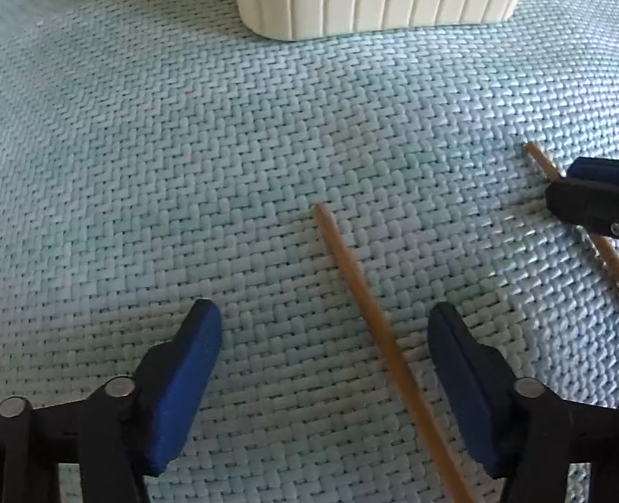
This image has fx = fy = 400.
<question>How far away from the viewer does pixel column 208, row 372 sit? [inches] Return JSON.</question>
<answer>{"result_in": 4.1}</answer>
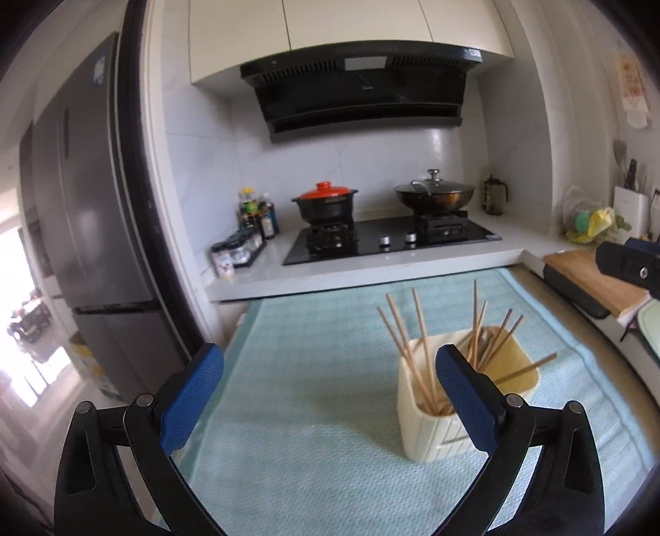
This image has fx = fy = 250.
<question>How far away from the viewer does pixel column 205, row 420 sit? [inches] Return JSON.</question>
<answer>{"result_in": 14.2}</answer>
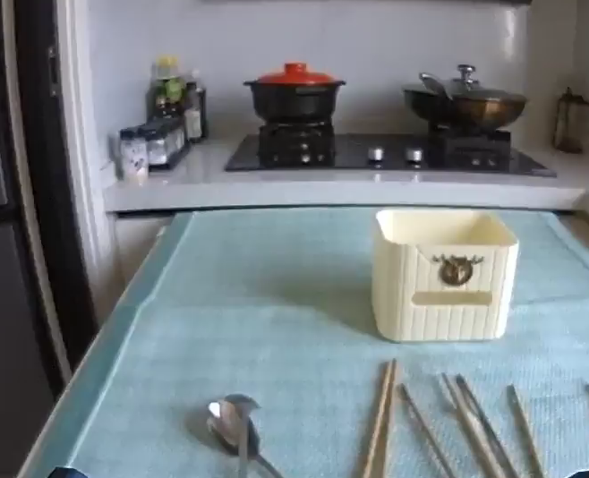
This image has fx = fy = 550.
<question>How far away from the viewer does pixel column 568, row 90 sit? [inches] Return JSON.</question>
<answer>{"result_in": 57.3}</answer>
